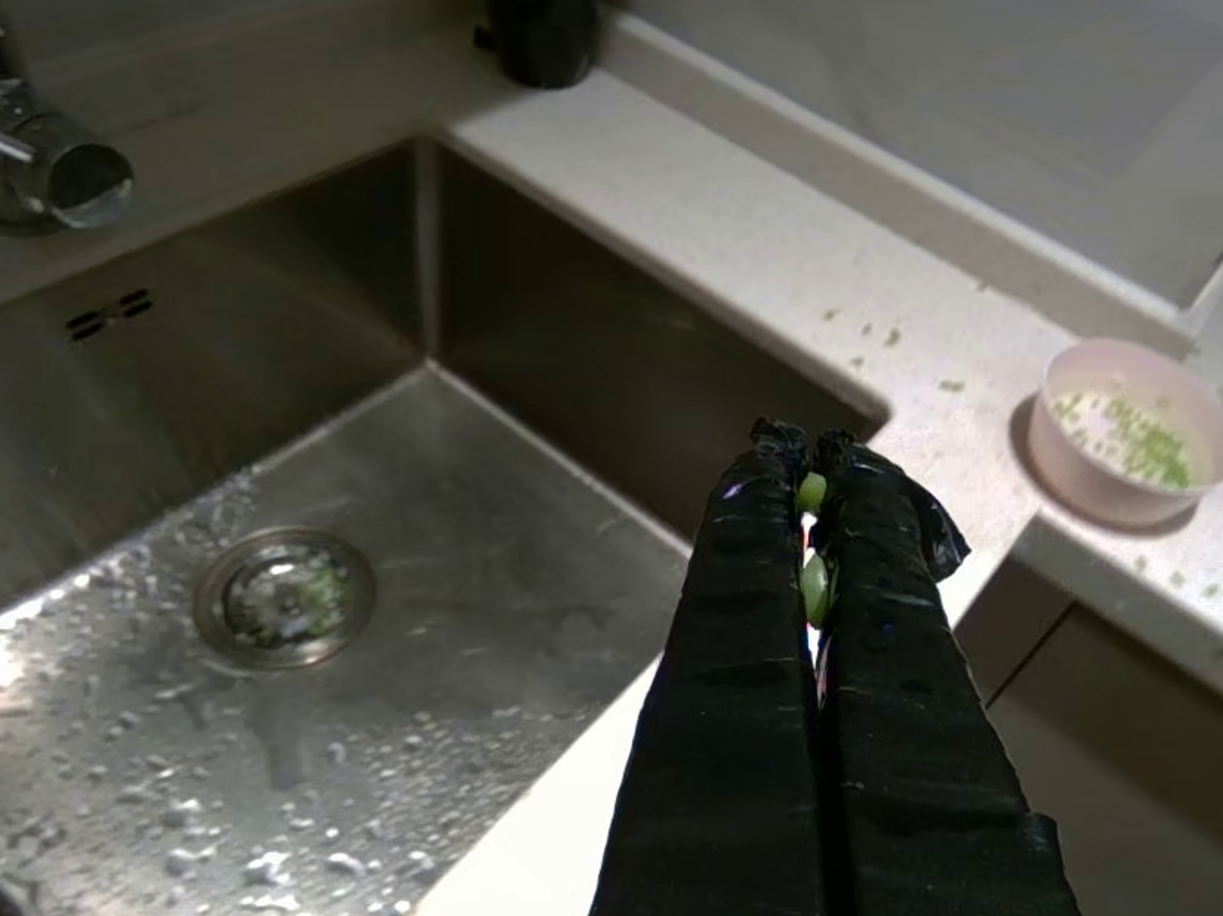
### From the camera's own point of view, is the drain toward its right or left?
left

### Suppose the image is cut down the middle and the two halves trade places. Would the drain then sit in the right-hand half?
yes

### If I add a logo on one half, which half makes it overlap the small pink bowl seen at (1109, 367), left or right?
right

